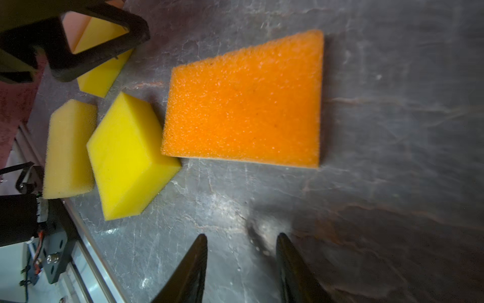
**Can you estimate how wide the orange sponge actually is?
A. 5 cm
B. 3 cm
C. 7 cm
D. 10 cm**
C

**So how far away from us is the orange sponge in this picture?
A. 6 cm
B. 20 cm
C. 3 cm
D. 11 cm**
D

